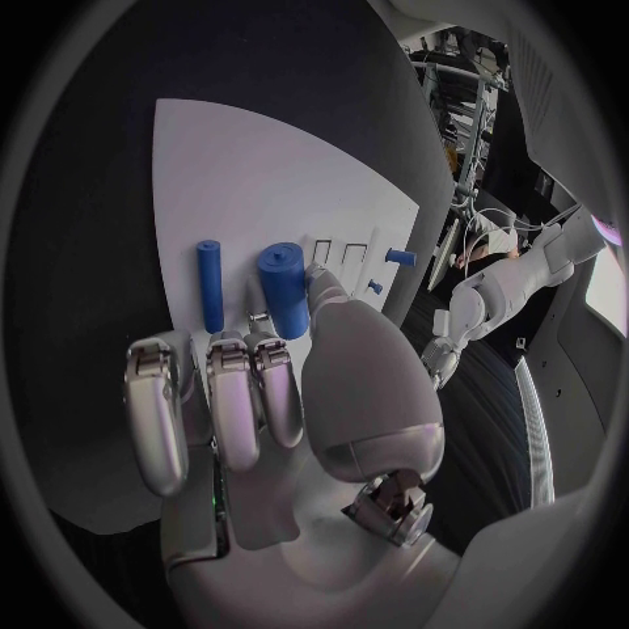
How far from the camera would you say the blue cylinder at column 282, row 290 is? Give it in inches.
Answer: about 4.8 in
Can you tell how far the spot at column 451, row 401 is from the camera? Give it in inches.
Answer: about 40.3 in
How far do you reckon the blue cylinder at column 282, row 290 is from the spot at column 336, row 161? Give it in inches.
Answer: about 4.0 in
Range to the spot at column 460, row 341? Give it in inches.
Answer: about 11.3 in
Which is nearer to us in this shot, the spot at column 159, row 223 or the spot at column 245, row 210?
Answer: the spot at column 159, row 223
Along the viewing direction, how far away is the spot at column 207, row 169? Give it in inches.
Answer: about 3.0 in
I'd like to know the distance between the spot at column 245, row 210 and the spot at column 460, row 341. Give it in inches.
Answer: about 16.3 in
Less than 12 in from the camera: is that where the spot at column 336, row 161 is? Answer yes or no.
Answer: yes
